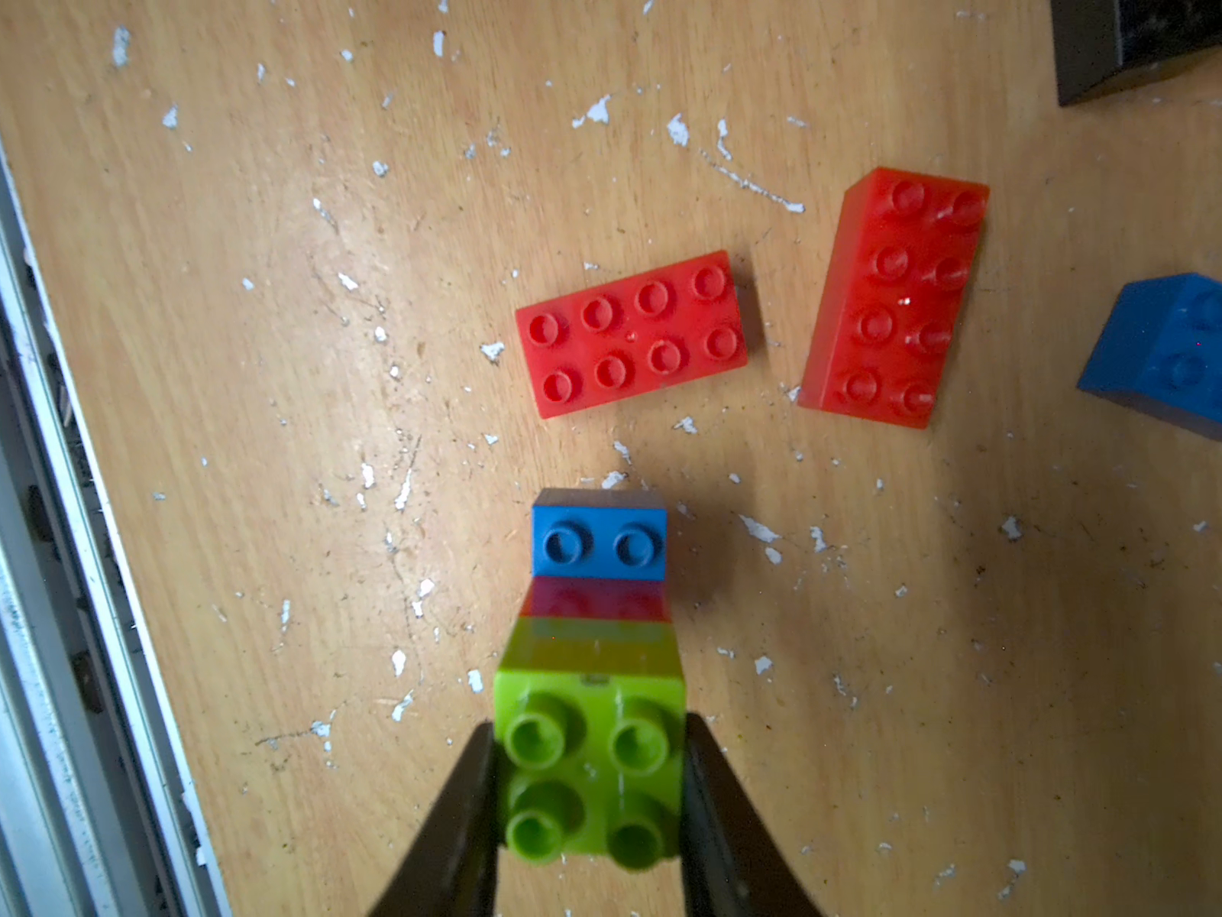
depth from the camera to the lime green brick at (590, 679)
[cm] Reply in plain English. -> Depth: 8 cm.
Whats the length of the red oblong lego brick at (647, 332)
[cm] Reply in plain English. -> 6 cm or so.
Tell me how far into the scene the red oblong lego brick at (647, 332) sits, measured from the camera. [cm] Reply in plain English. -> The camera is 15 cm from the red oblong lego brick at (647, 332).
